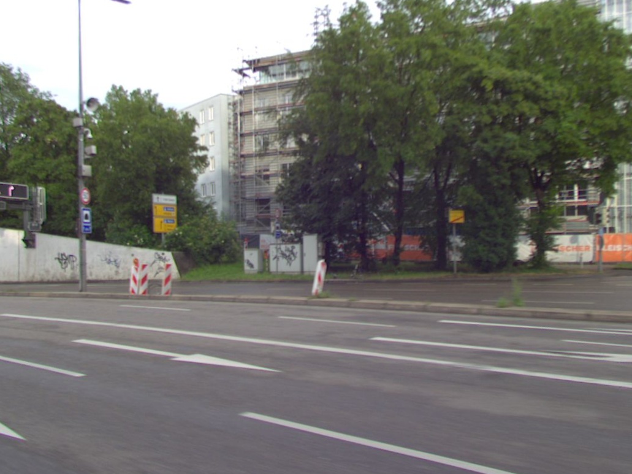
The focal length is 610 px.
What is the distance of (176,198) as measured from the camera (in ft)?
134

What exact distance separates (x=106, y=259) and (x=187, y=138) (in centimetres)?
965

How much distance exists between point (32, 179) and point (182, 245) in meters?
18.0

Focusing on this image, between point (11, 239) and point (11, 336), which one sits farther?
point (11, 239)

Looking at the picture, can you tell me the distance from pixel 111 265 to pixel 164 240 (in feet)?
14.1

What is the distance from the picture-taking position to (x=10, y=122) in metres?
52.4

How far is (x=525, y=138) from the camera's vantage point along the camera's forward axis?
29.0 meters

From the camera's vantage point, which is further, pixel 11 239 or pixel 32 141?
pixel 32 141

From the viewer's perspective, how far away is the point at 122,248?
1555 inches

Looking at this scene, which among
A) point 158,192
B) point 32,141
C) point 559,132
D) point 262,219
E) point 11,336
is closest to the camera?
point 11,336

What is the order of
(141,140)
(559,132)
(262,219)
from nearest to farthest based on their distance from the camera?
(559,132) → (141,140) → (262,219)

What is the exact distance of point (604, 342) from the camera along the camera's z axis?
880 centimetres

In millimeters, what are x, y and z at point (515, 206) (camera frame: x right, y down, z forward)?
(9738, -1441, 30430)

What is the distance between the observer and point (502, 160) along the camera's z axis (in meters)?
28.6

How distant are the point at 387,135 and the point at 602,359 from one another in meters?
22.3

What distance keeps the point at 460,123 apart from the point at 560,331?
1970 centimetres

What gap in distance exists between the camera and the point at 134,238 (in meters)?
39.8

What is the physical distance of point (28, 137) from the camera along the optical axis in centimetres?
4831

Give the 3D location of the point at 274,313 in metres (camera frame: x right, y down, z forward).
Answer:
(-0.90, 1.62, 13.27)

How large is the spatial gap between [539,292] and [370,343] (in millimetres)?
12733

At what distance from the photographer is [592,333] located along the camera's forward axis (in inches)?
381

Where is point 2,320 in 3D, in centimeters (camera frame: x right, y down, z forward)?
(-720, 185, 1370)

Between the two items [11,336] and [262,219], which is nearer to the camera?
[11,336]
